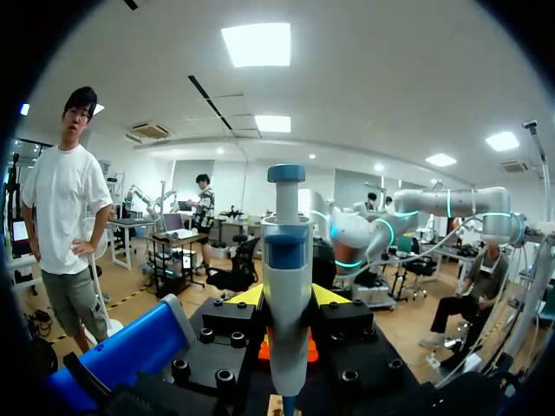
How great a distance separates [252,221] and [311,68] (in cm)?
343.1

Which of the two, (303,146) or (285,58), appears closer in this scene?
(285,58)

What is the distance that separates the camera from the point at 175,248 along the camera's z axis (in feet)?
9.00

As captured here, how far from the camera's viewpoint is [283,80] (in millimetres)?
1698

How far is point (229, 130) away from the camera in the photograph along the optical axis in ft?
10.71

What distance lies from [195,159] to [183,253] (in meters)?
3.76

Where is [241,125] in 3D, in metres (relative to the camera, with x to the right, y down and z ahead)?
(-0.830, -1.698, 3.040)

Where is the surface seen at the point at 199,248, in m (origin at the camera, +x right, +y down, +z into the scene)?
(-2.143, 0.772, 4.124)

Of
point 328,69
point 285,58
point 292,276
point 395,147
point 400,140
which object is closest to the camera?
point 292,276

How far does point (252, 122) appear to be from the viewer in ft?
9.61

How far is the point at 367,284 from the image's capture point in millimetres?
2061

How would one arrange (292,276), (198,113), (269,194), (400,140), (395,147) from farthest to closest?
(269,194), (395,147), (400,140), (198,113), (292,276)

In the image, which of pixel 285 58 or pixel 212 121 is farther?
pixel 212 121

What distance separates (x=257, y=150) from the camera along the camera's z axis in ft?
13.98

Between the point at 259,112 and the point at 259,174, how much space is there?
8.582 ft

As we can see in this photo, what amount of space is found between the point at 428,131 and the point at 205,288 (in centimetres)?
414.4

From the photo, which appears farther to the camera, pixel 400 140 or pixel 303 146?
pixel 303 146

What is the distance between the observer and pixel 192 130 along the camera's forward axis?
10.363ft

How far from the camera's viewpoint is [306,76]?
159.7cm

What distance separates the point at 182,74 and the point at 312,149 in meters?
3.08

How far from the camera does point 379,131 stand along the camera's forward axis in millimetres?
2639

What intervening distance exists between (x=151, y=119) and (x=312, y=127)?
3.03 metres

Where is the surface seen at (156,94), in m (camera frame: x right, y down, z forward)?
(-1.797, -1.703, 1.630)
